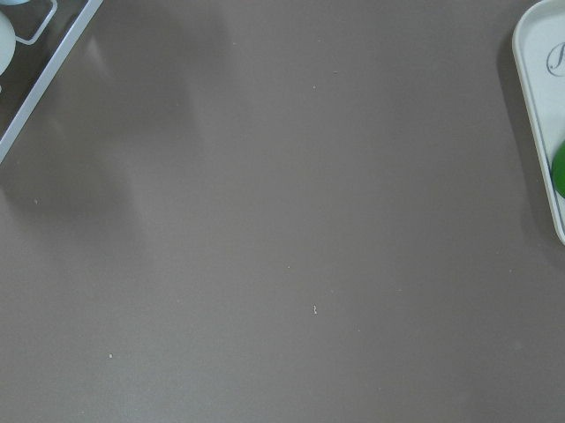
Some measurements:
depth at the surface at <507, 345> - 357 millimeters.
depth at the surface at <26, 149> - 361 millimeters.
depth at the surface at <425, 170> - 354 millimeters.
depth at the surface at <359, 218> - 357 millimeters.
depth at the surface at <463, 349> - 359 millimeters.
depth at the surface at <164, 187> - 360 millimeters.
